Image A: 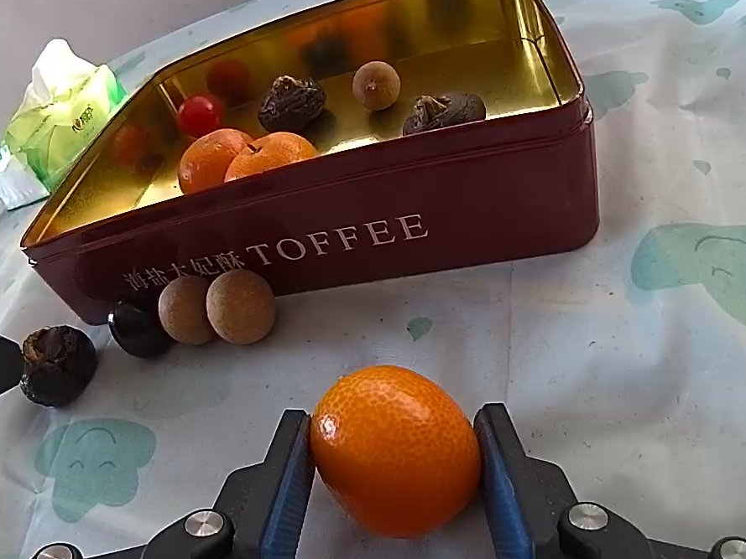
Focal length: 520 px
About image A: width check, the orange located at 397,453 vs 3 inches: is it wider no
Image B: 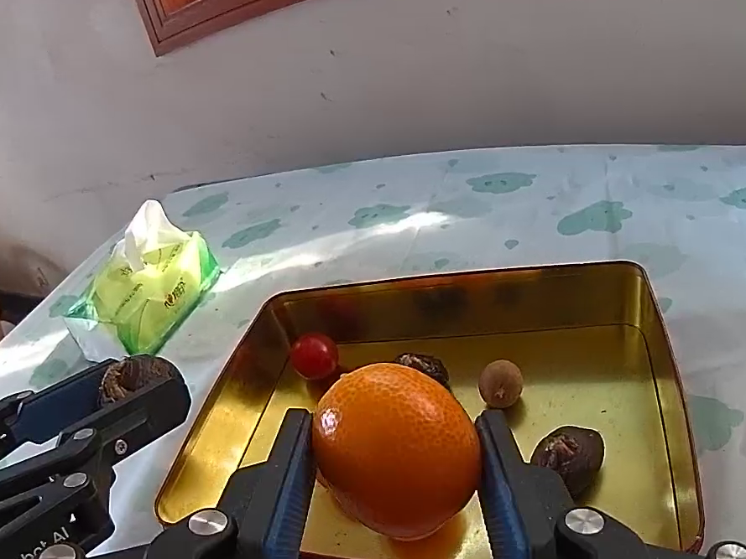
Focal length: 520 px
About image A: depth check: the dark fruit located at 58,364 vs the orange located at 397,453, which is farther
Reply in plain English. I think the dark fruit.
